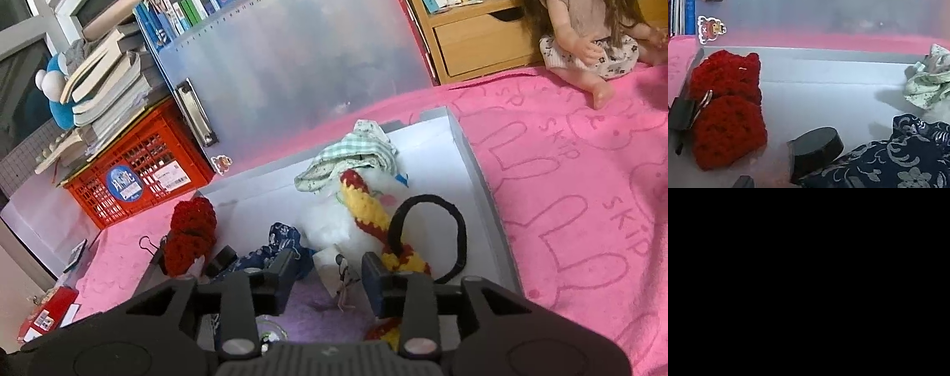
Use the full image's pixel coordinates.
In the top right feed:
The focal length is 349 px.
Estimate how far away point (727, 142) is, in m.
0.196
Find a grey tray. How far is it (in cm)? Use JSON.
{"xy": [850, 95], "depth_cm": 29.7}
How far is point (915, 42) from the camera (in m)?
0.418
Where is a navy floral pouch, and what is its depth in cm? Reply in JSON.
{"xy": [900, 169], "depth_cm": 17.9}
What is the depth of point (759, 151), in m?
0.217
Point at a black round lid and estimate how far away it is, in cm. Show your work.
Pixel: (819, 146)
Edge pixels: (790, 164), (839, 136)
Apparent size = √((839 - 790)² + (164 - 136)²) = 56 px
Real size ≈ 3.4 cm
Distance = focal length × real size / apparent size = 349 × 3.4 / 56 = 21.2 cm
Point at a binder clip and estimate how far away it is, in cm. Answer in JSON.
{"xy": [683, 113], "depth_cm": 20.3}
